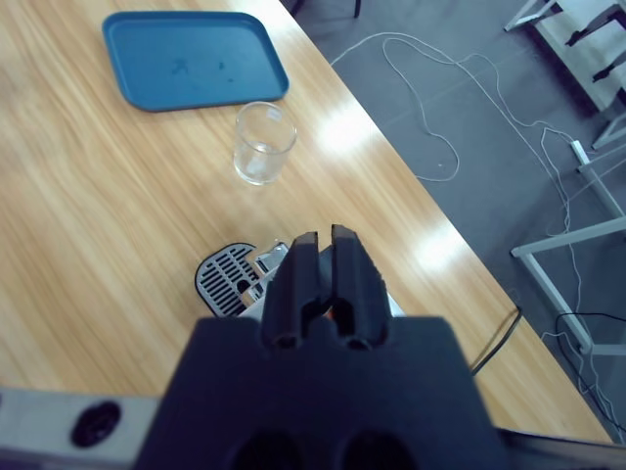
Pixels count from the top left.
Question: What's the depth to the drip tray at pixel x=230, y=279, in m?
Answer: Around 0.334 meters

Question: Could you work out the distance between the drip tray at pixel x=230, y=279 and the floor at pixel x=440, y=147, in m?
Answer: Around 1.708 meters

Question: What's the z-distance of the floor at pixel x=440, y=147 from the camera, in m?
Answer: Around 1.703 meters

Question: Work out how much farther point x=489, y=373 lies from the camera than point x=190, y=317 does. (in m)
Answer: Around 0.127 meters

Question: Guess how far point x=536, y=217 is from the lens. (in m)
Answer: Around 1.840 meters

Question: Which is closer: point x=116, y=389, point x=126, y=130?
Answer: Point x=116, y=389

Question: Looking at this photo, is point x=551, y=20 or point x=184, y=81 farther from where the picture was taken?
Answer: Point x=551, y=20

